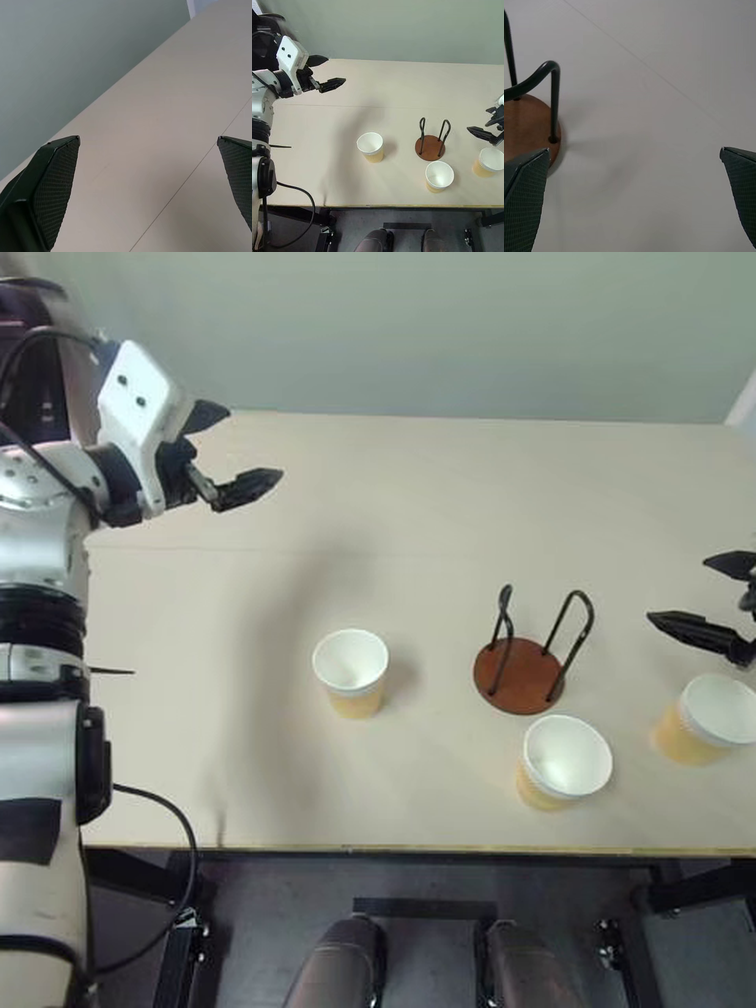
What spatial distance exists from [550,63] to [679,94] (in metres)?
0.242

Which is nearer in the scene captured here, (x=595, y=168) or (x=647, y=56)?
(x=595, y=168)

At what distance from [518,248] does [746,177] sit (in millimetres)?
77

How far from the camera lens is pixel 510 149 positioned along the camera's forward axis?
23.3 centimetres

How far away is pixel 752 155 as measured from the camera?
0.090 m

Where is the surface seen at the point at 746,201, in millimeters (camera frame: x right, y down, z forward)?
(40, 26, 87)

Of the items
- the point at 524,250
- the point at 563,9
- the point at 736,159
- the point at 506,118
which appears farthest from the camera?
the point at 563,9

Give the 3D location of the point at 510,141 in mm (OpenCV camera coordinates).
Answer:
(-120, 16, 236)

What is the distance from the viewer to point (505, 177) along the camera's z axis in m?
0.068

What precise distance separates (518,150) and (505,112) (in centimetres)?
4.7

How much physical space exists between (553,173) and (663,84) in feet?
0.659

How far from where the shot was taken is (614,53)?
359mm

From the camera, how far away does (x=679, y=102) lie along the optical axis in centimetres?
35.0

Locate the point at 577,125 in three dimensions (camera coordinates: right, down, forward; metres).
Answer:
(-0.060, -0.001, 0.275)

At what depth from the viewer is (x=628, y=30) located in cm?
39.6

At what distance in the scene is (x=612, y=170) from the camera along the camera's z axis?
0.260m

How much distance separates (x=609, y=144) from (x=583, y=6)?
0.825ft

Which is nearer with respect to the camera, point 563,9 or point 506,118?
point 506,118

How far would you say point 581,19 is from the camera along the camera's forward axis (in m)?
0.376

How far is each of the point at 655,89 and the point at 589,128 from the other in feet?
0.396

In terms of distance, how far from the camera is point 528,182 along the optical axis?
75 mm

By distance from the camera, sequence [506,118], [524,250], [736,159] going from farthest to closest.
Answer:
[506,118]
[736,159]
[524,250]

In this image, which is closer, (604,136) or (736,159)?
(736,159)
